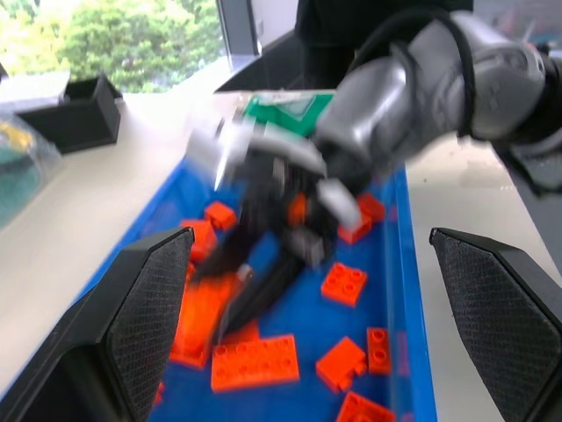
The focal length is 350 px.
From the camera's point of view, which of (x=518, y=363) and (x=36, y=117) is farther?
(x=36, y=117)

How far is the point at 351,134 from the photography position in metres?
0.201

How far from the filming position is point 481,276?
76mm

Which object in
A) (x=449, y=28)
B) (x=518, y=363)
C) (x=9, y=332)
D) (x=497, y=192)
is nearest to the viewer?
(x=518, y=363)

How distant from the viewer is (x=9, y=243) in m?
0.417

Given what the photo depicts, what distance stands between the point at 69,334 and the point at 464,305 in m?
0.085

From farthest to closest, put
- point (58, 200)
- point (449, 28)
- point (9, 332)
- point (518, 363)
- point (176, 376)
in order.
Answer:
point (58, 200)
point (9, 332)
point (176, 376)
point (449, 28)
point (518, 363)

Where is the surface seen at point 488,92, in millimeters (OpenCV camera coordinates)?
(121, -71, 202)

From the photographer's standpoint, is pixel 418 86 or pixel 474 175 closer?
pixel 418 86

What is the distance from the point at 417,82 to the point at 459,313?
0.524ft

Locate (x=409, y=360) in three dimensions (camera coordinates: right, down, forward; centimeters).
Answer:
(6.4, 7.5, 17.4)

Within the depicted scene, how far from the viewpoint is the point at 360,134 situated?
202 millimetres

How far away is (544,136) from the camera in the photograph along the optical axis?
0.219 metres

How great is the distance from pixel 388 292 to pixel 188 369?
161mm

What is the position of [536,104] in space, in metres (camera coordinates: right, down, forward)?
(0.154, -0.066, 0.207)

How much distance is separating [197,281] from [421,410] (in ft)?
0.531

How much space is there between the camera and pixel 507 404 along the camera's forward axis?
0.066m

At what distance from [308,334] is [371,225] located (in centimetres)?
13.0

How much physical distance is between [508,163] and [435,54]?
0.129m

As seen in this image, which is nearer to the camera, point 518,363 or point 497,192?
point 518,363

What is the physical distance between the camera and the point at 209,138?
6.84 inches

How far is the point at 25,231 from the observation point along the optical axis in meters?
0.434

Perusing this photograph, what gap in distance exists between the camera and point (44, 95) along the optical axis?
23.14 inches
